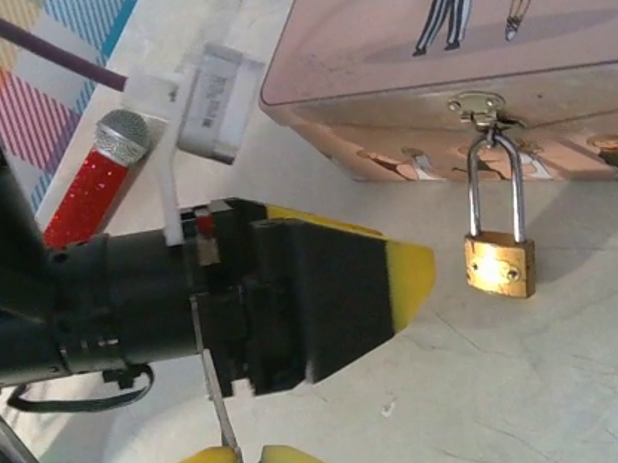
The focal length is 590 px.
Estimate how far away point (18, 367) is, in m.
0.224
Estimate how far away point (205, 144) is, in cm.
22.4
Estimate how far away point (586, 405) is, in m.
0.232
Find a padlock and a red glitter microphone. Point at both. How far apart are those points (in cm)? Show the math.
Padlock: pixel (501, 258), depth: about 25.6 cm
Red glitter microphone: pixel (121, 147), depth: about 51.9 cm
Offset in the image plane: about 24.2 cm
Depth offset = 51.9 - 25.6 = 26.3 cm
Distance = sqrt(offset in the image plane^2 + depth offset^2) = sqrt(24.2^2 + 26.3^2) = 35.7 cm
